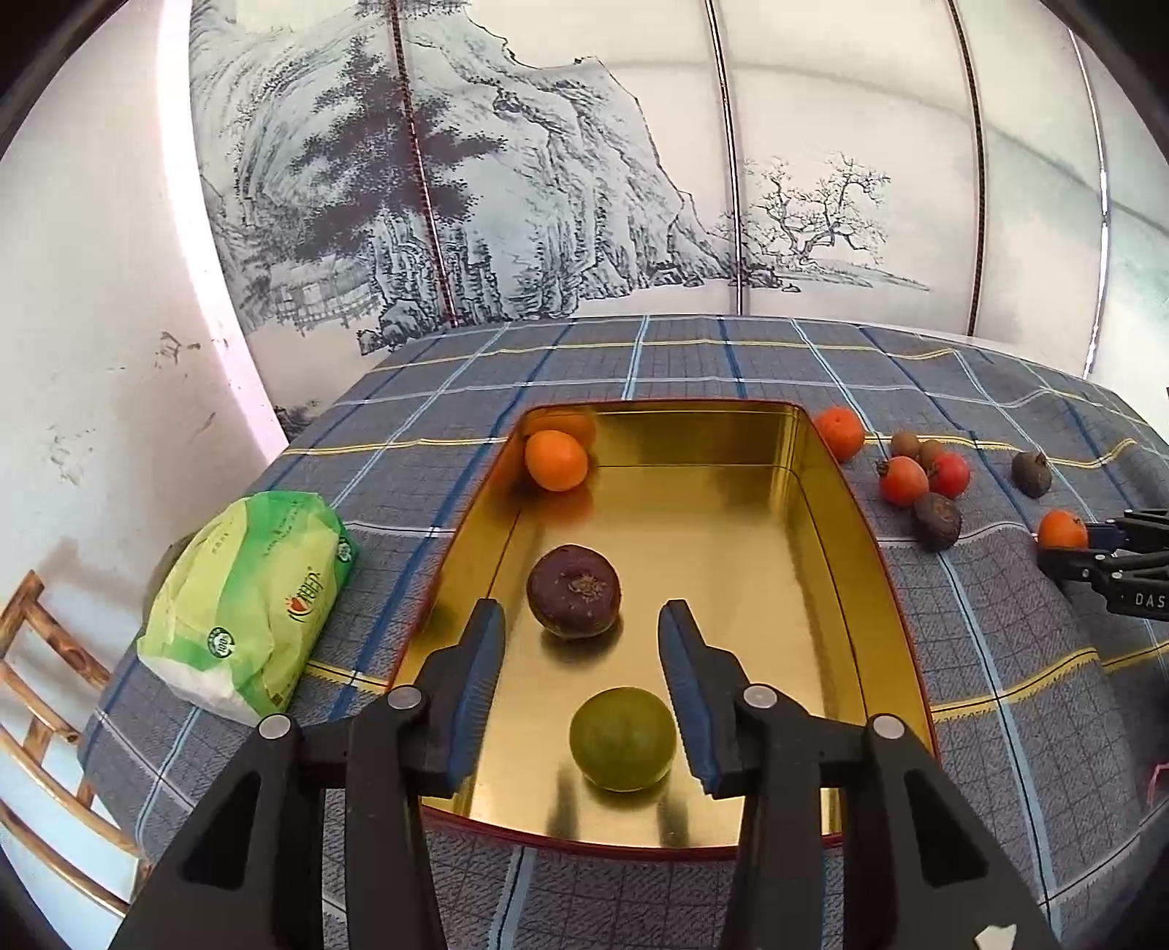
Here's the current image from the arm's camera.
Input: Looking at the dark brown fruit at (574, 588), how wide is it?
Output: 40 mm
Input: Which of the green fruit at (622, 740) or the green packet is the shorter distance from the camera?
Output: The green fruit
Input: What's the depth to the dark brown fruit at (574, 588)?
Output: 188 mm
